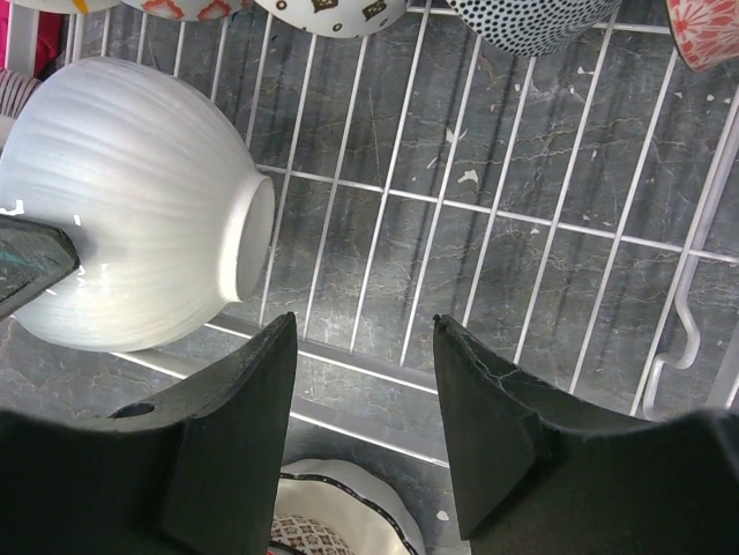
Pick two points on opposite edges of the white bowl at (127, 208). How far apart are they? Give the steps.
True span ≈ 10.0 cm
Edges: (137, 64), (137, 349)
Span in pixels = 349 − 64 = 285 px
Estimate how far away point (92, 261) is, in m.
0.14
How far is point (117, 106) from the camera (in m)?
0.14
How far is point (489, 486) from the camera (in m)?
0.08
